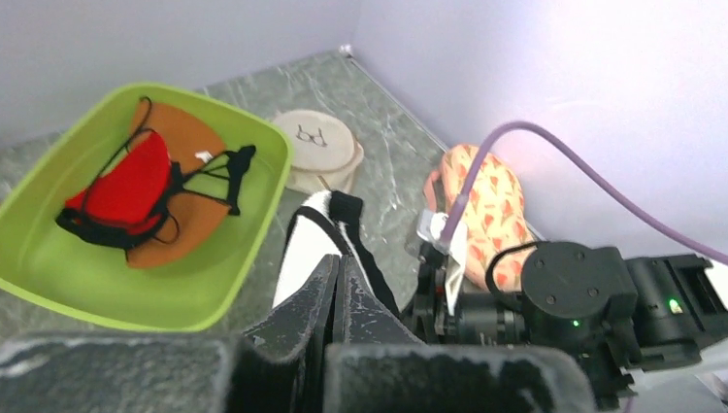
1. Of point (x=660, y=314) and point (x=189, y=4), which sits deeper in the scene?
point (x=189, y=4)
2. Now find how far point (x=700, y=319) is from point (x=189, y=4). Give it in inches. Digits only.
28.2
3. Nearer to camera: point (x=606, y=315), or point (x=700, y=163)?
point (x=606, y=315)
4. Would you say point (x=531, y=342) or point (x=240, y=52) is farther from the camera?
point (x=240, y=52)
